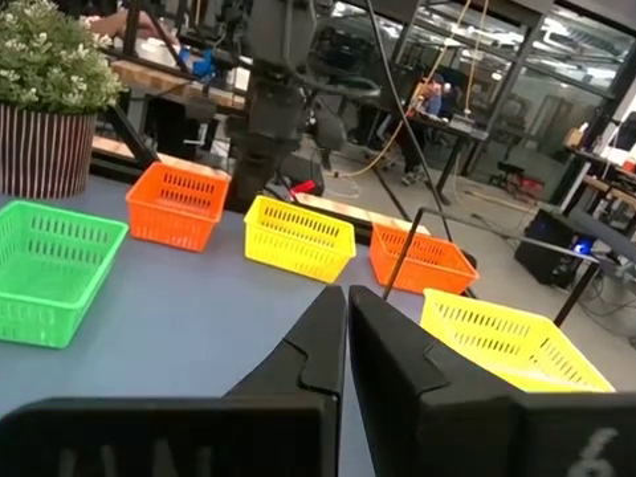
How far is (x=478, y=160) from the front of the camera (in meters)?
4.87

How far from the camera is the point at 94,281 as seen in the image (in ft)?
1.18

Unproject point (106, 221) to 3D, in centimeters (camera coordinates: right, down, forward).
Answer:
(-21.9, -1.7, 44.2)

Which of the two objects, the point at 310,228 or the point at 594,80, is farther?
the point at 594,80

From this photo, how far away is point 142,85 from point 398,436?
179.5 centimetres

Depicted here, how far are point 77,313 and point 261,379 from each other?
330mm

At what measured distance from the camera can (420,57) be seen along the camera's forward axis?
4396 millimetres

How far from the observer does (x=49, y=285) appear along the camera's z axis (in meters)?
0.41

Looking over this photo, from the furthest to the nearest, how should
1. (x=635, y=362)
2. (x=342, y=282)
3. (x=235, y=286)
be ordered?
(x=635, y=362) > (x=342, y=282) > (x=235, y=286)

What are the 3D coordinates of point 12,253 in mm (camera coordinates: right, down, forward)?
(-302, 15, 419)

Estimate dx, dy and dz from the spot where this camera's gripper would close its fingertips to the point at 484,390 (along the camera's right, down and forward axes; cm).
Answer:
(1.4, 0.2, -5.0)

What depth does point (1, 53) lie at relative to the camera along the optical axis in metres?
0.46

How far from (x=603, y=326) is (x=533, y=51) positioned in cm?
295.4

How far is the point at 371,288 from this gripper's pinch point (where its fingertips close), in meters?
0.51

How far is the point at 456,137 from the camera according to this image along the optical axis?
458.8 cm

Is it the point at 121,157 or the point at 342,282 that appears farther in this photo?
the point at 121,157

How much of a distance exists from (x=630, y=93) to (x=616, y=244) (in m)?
2.14

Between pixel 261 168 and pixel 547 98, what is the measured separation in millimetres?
4805

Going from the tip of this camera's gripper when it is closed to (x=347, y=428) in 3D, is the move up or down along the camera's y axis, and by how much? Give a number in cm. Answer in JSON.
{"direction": "down", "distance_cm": 14.7}

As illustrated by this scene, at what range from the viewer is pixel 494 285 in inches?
119.85

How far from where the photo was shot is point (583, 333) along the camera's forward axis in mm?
2779

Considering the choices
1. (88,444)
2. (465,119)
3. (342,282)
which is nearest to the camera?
(88,444)

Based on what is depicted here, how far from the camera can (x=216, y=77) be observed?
5.609 feet

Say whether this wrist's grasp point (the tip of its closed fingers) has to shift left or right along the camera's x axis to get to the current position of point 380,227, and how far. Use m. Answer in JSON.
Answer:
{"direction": "right", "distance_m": 0.096}

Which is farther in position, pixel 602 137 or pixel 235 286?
pixel 602 137

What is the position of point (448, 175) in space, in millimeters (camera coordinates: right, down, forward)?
(1426, -691, 4733)

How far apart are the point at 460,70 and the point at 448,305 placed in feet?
14.99
